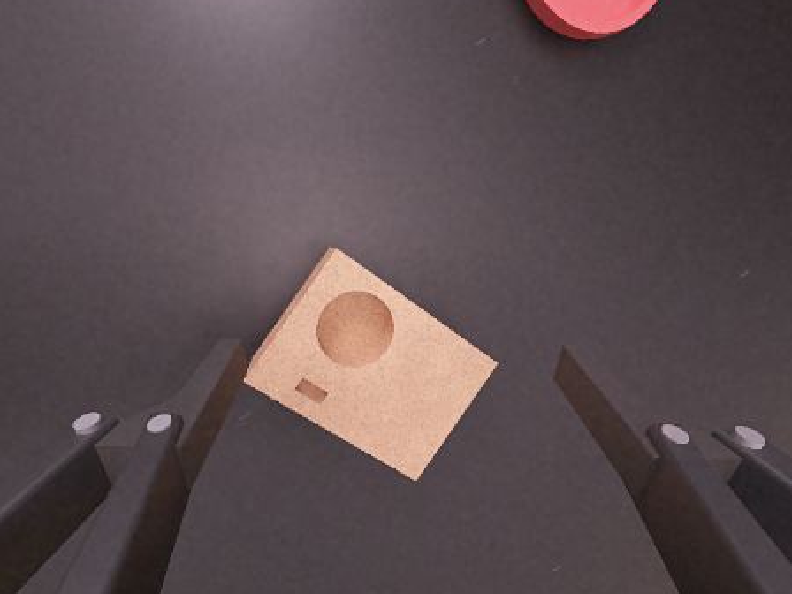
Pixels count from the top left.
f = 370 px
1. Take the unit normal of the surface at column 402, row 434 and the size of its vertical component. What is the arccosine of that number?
0 deg
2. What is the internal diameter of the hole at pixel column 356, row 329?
3 centimeters
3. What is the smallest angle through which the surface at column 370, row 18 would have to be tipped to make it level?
0 deg
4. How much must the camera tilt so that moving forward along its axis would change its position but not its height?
72 deg
